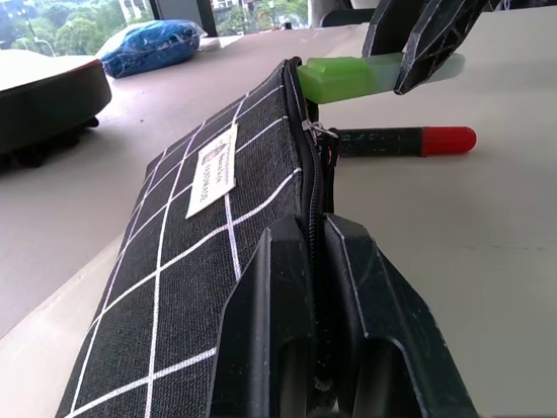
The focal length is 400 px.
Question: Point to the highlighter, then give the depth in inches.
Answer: (x=353, y=75), 7.5 inches

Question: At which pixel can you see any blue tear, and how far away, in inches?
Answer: Not in view

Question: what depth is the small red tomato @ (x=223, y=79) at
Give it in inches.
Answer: Small red tomato not found

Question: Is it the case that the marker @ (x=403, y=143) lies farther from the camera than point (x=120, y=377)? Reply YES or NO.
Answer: YES

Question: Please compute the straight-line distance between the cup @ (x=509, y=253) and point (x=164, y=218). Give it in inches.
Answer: Not in the image

